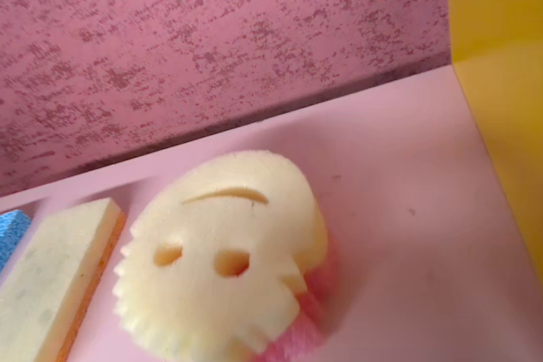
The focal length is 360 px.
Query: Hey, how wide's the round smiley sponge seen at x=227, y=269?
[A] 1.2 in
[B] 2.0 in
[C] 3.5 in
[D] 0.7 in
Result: [C]
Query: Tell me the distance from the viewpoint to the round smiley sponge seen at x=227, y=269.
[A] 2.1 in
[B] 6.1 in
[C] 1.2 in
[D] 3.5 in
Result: [B]
